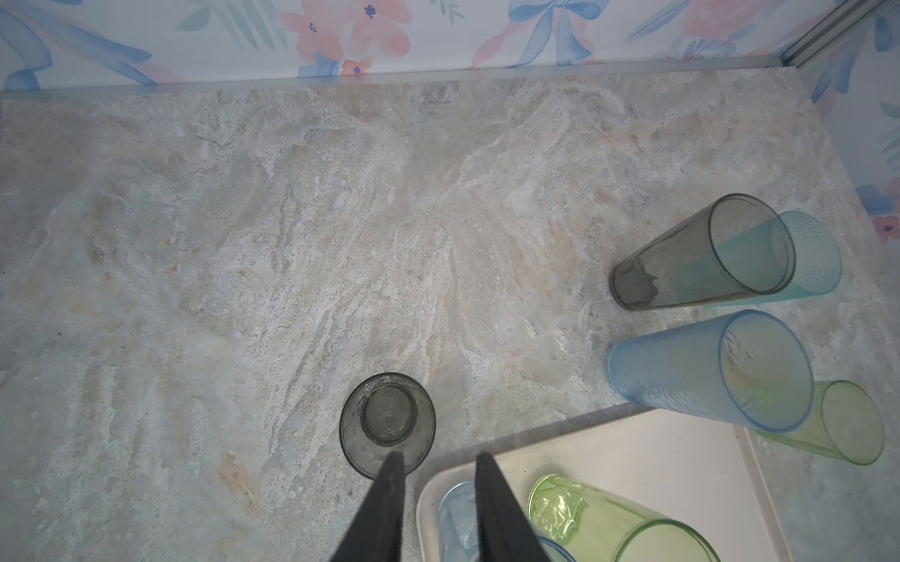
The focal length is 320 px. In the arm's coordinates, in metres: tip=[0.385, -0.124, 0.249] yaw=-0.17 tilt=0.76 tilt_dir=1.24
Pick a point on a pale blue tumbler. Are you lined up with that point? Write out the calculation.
Pale blue tumbler: at (679, 366)
Going straight down, the gripper lands at: (408, 406)
Error right in the picture ≈ 0.219 m
Error up in the picture ≈ 0.035 m
Picture right, in the arm's axes = (cos(yaw), sin(yaw)) = (cos(-0.17), sin(-0.17)) = (0.986, -0.169)
Picture up, in the arm's axes = (-sin(yaw), cos(yaw)) = (0.169, 0.986)
Move = error right * picture right + error up * picture up = 0.219 * (0.986, -0.169) + 0.035 * (0.169, 0.986) = (0.222, -0.003) m
Target = tip + move = (0.385, -0.124) + (0.222, -0.003) = (0.607, -0.127) m
Distance to move = sqrt(0.222^2 + (-0.003)^2) = 0.222 m
Lined up (within 0.02 m)? 0.222 >= 0.02, so no
